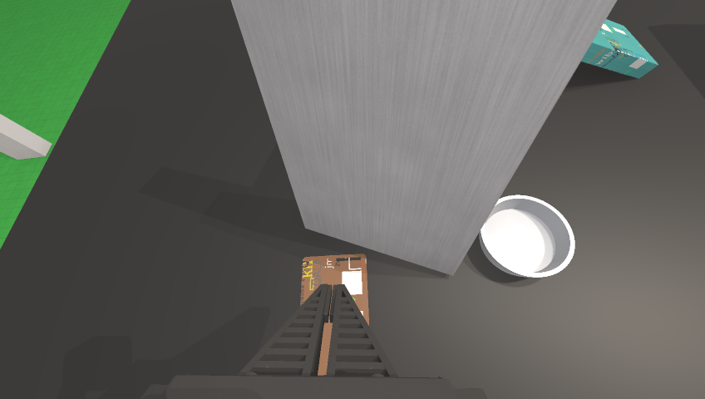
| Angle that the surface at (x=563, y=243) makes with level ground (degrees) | 79 |
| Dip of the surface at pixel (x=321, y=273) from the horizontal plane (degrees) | 0 |
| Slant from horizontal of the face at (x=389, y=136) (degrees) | 78 |
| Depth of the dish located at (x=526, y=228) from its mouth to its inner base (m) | 0.014 |
